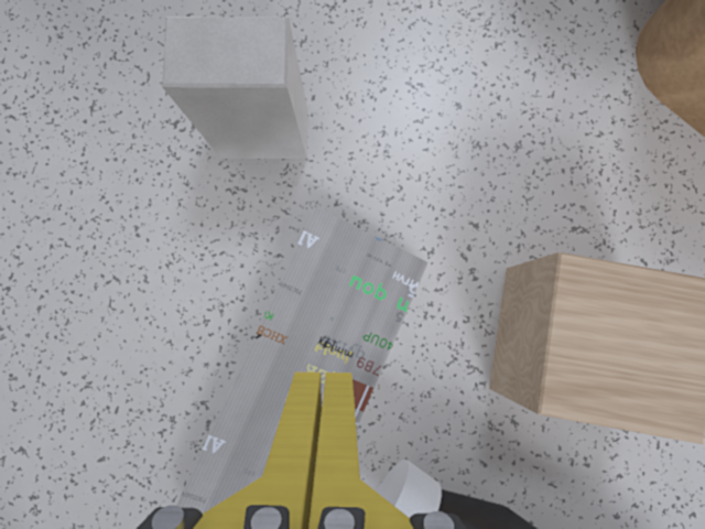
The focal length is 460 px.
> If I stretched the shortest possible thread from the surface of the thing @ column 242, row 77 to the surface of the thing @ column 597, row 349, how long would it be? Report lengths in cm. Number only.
9.3
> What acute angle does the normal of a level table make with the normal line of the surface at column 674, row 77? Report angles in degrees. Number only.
90
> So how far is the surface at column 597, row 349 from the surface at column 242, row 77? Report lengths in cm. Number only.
13.0
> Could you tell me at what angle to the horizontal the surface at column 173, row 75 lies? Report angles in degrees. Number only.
0
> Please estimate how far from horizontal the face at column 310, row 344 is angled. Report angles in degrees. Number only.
14
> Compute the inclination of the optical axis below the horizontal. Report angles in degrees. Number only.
84
